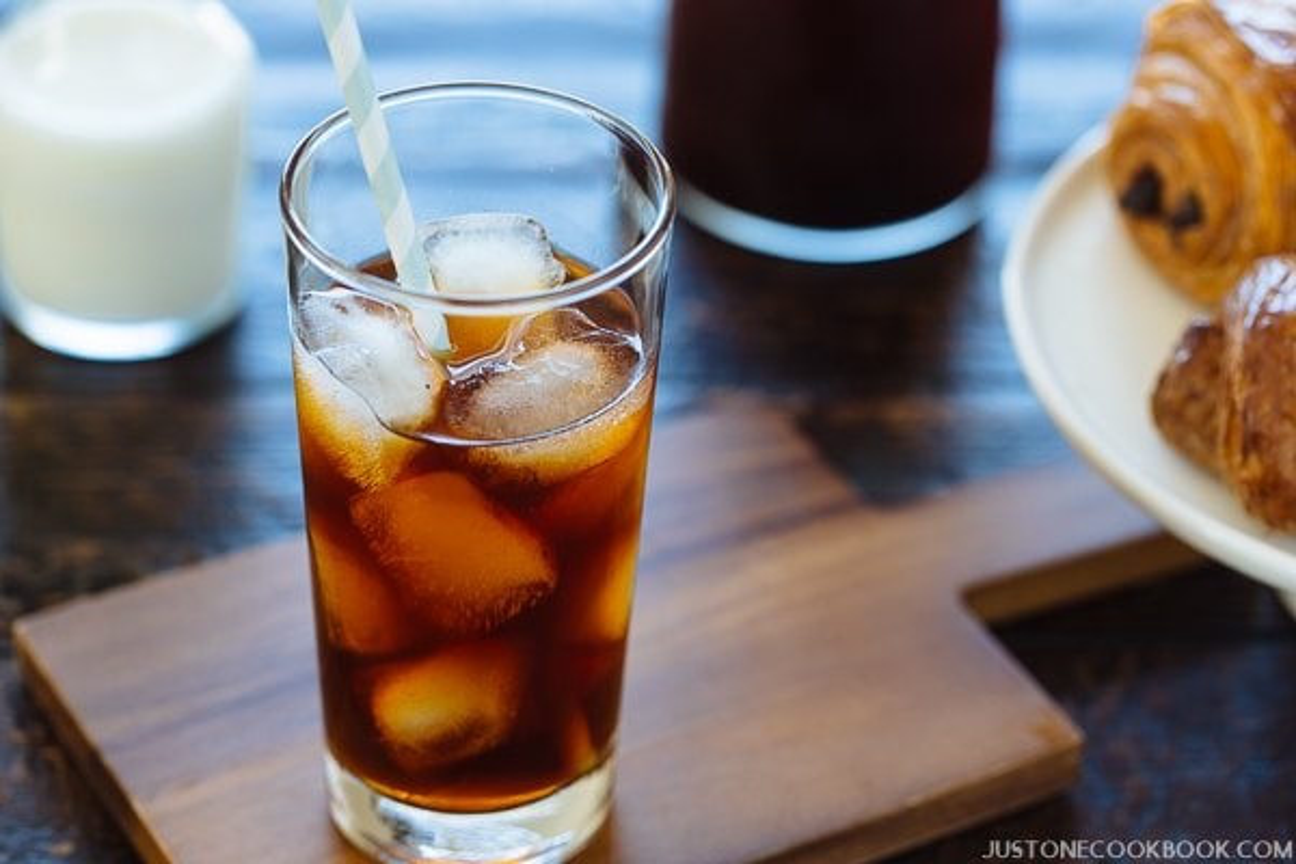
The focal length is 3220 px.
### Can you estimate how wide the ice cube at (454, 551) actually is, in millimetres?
About 26 millimetres

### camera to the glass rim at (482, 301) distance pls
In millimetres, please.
About 582 millimetres

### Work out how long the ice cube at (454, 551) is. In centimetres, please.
About 4.0 centimetres

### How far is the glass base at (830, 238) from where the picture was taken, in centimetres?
About 89.6 centimetres

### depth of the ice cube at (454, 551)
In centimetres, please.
About 61.7 centimetres

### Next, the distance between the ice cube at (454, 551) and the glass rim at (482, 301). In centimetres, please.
About 5.9 centimetres

